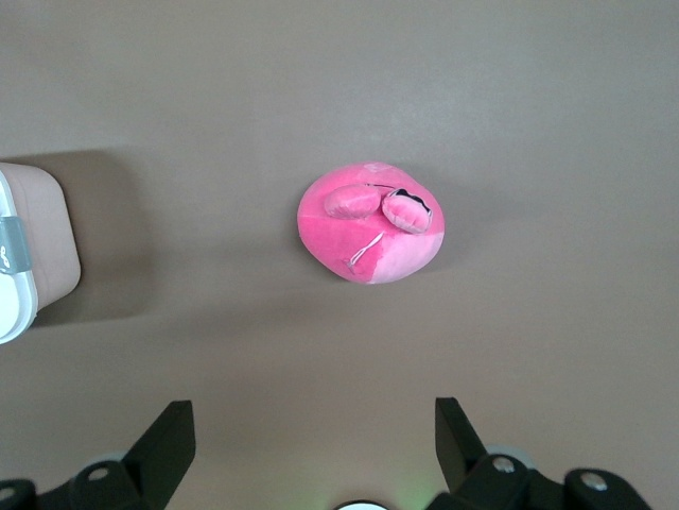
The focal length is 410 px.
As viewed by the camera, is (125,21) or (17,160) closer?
(125,21)

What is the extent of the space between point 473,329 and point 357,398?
21.7 cm

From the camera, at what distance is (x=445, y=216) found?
60.2 centimetres

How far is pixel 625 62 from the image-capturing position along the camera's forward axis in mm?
553

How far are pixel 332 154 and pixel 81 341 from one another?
49.9cm

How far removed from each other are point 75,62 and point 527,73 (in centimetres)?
62.6

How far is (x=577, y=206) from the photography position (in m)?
0.595

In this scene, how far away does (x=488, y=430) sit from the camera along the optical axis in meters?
0.673

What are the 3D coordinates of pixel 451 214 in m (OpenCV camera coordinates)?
(0.160, -0.062, 0.601)

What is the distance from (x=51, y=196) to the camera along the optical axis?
1.850 feet

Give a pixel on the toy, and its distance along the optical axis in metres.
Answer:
(370, 221), 0.456 metres

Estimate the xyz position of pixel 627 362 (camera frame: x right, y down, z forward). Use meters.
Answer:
(0.452, 0.168, 0.643)

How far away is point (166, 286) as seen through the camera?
2.076 feet

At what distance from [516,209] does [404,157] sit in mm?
180

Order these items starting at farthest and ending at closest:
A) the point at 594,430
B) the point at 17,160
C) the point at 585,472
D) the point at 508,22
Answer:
the point at 594,430, the point at 17,160, the point at 508,22, the point at 585,472

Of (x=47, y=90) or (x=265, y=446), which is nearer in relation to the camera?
(x=47, y=90)

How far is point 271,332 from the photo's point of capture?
64.5 centimetres

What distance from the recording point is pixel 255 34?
1.822 ft
